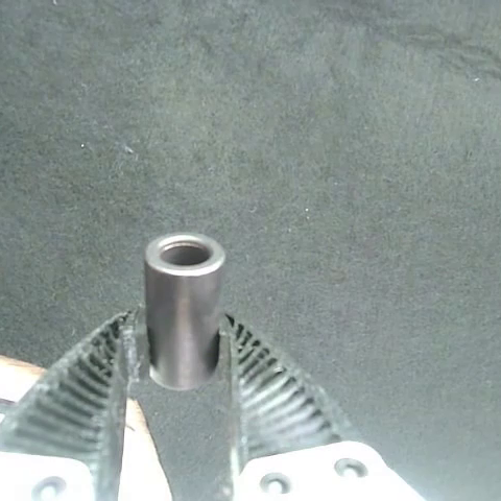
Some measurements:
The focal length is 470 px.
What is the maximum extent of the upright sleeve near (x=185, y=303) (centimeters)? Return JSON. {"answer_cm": 4.1}
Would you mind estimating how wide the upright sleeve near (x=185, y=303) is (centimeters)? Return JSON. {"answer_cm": 1.9}
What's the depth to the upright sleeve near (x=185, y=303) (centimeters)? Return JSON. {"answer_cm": 11.3}
